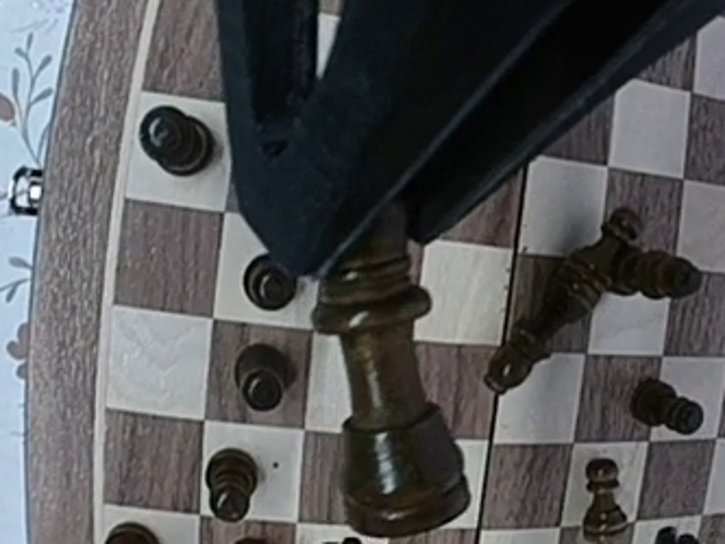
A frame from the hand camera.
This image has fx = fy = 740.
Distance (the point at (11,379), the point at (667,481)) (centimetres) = 22.6
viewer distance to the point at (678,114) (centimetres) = 23.0
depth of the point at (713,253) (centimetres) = 23.7
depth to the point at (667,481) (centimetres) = 24.2
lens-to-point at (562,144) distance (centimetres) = 22.4
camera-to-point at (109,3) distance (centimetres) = 20.0
